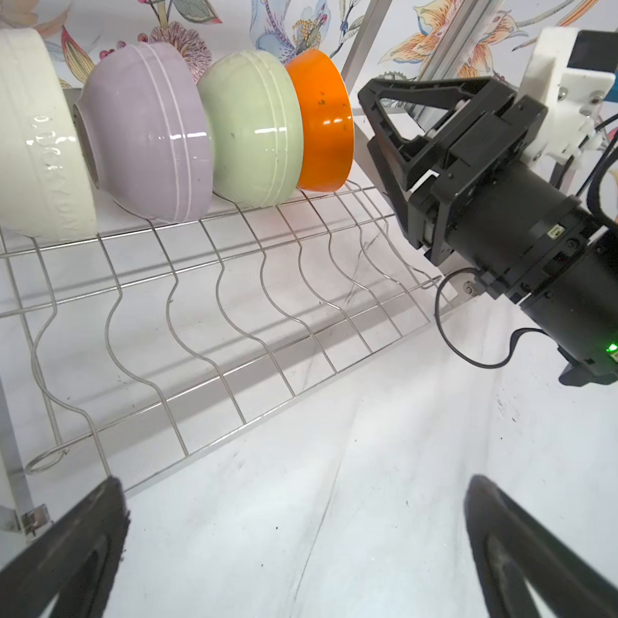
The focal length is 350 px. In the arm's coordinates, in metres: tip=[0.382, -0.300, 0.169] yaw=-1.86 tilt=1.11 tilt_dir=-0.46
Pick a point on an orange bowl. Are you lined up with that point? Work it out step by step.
Orange bowl: pixel (320, 88)
Going straight down, the gripper lands at: (210, 537)
Gap right in the picture ≈ 0.031 m
Gap up in the picture ≈ 0.282 m
Picture right, in the arm's axes = (cos(yaw), sin(yaw)) = (cos(-1.86), sin(-1.86)) = (-0.285, -0.958)
Picture up, in the arm's axes = (-sin(yaw), cos(yaw)) = (0.958, -0.285)
Move = gap right * picture right + gap up * picture up = 0.031 * (-0.285, -0.958) + 0.282 * (0.958, -0.285) = (0.261, -0.110) m
Goal = tip + move = (0.382, -0.300) + (0.261, -0.110) = (0.643, -0.410) m
Length of the move = sqrt(0.261^2 + (-0.110)^2) = 0.283 m
Lined up (within 0.02 m)? 0.283 >= 0.02, so no
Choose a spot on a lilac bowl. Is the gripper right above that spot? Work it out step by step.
Lilac bowl: pixel (142, 125)
Going straight down, the gripper lands at: (210, 537)
Gap right in the picture ≈ -0.083 m
Gap up in the picture ≈ 0.188 m
Picture right, in the arm's axes = (cos(yaw), sin(yaw)) = (cos(-1.86), sin(-1.86)) = (-0.285, -0.958)
Picture up, in the arm's axes = (-sin(yaw), cos(yaw)) = (0.958, -0.285)
Move = gap right * picture right + gap up * picture up = -0.083 * (-0.285, -0.958) + 0.188 * (0.958, -0.285) = (0.204, 0.026) m
Goal = tip + move = (0.382, -0.300) + (0.204, 0.026) = (0.586, -0.274) m
Length of the move = sqrt(0.204^2 + 0.026^2) = 0.206 m
Lined up (within 0.02 m)? 0.206 >= 0.02, so no
